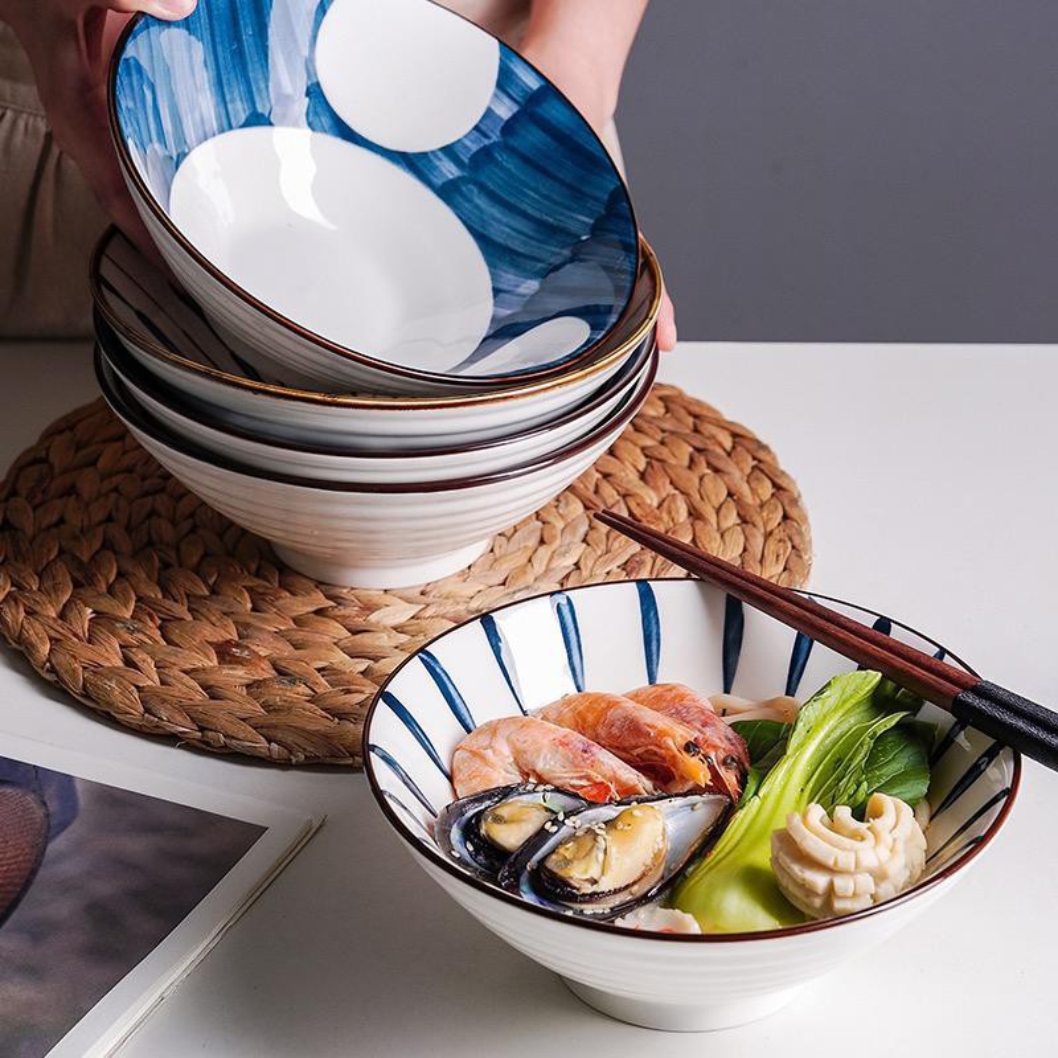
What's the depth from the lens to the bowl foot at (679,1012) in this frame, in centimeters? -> ~64.7 cm
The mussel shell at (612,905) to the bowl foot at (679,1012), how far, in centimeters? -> ~4.4 cm
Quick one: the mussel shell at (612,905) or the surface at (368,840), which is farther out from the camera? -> the surface at (368,840)
